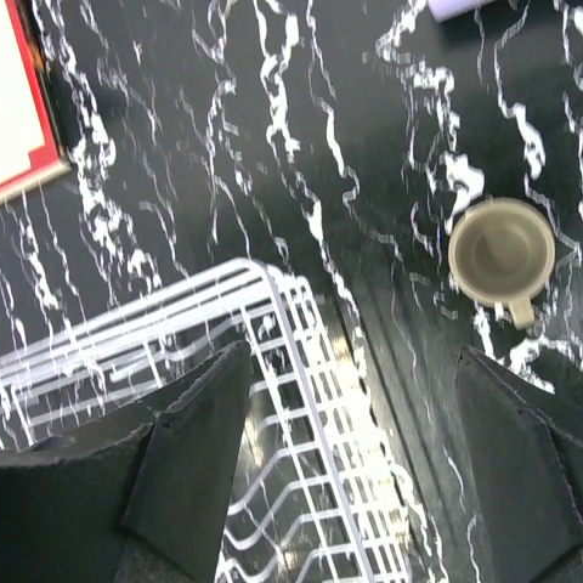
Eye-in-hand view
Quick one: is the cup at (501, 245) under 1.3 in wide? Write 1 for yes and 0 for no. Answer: 0
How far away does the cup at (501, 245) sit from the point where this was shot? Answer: around 13.8 in
